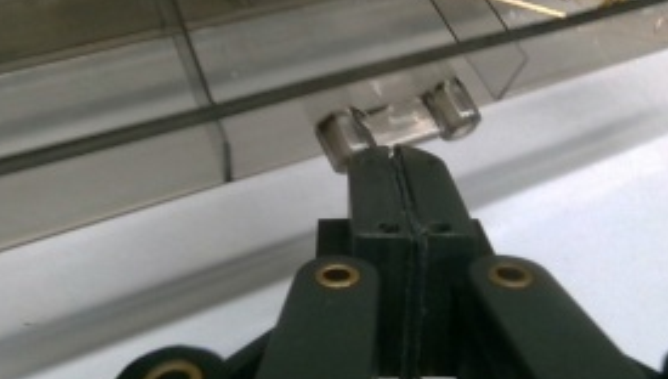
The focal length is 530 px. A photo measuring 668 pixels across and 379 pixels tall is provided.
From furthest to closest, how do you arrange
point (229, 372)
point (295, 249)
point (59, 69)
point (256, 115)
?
point (59, 69)
point (295, 249)
point (256, 115)
point (229, 372)

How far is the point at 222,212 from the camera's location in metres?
0.146

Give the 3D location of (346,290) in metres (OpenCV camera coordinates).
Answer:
(0.002, 0.013, 0.070)

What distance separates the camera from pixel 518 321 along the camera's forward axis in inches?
2.50

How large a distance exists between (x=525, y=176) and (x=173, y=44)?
12.1 centimetres

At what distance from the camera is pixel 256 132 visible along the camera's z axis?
10.2 centimetres

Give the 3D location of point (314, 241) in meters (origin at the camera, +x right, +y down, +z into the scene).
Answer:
(-0.005, 0.014, 0.144)

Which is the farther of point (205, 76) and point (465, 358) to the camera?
point (205, 76)

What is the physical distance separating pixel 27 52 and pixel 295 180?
0.296 feet

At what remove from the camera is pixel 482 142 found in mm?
167

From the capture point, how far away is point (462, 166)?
0.530ft

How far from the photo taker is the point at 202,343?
12.8cm

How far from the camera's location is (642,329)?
14.1 cm

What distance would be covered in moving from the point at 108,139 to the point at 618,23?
0.382 ft

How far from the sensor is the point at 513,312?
0.214ft

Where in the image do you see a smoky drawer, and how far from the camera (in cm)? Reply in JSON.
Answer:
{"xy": [190, 127], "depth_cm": 9.1}

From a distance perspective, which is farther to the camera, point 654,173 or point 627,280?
point 654,173
